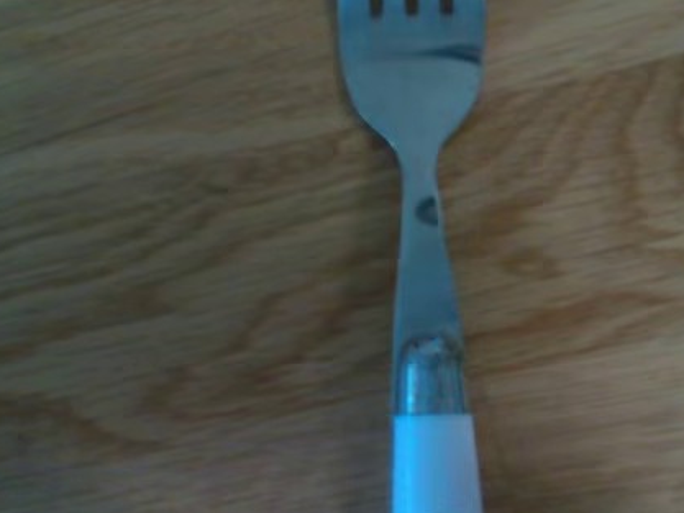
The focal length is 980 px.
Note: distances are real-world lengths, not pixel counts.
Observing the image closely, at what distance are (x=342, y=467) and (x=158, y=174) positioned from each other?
6.3cm

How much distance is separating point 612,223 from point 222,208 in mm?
72

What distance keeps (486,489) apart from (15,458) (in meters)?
0.082

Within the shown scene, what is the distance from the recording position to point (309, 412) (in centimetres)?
17.4

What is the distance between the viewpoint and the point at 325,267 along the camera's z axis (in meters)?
0.179

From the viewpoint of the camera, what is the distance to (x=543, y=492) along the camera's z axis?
17.1cm

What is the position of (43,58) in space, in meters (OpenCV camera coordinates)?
(-0.057, -0.038, 0.188)

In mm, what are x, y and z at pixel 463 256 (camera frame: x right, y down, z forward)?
(22, 0, 179)

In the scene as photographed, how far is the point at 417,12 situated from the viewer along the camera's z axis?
186mm

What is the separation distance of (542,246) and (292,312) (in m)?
0.047

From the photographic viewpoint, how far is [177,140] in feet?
0.605

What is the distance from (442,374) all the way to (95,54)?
0.294ft

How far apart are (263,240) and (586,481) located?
7.1cm

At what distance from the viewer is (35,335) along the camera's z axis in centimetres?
17.8

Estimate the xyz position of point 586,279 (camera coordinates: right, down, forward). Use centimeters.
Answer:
(4.4, 0.4, 17.8)

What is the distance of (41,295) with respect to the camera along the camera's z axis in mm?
179

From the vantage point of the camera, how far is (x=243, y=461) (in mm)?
173

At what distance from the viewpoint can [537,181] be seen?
0.181 meters
